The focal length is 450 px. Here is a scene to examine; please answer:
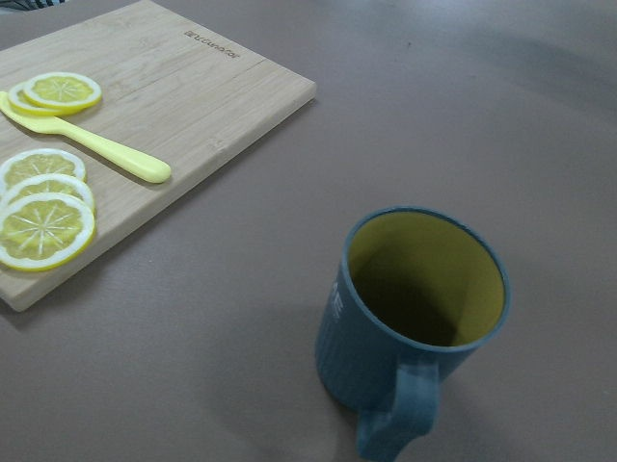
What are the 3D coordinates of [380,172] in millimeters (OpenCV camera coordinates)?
(64, -55, 405)

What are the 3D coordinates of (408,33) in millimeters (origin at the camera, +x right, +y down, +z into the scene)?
(134, -271, 604)

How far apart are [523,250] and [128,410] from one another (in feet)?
1.022

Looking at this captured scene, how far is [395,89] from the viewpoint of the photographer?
19.84 inches

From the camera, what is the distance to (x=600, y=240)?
1.285ft

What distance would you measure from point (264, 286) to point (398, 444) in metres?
0.140

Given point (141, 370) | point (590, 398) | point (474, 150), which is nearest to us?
point (141, 370)

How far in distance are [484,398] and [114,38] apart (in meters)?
0.462

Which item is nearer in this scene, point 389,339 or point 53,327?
point 389,339

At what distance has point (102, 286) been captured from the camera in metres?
0.287

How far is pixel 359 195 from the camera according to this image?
381 mm

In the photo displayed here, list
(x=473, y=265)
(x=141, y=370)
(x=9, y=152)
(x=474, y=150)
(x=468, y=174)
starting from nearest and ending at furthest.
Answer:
(x=473, y=265) → (x=141, y=370) → (x=9, y=152) → (x=468, y=174) → (x=474, y=150)

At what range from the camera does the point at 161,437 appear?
23.6 cm

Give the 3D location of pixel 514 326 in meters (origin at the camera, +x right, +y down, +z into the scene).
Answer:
(0.145, 0.066, 0.317)

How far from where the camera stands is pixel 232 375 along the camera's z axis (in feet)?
0.863

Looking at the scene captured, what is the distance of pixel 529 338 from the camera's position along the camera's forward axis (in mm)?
313

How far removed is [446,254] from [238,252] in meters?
0.146

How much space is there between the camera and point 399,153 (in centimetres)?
42.8

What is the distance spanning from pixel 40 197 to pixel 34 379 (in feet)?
0.380

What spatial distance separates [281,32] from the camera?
550 millimetres

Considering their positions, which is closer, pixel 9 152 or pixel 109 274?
pixel 109 274

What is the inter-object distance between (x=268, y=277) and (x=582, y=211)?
304 millimetres
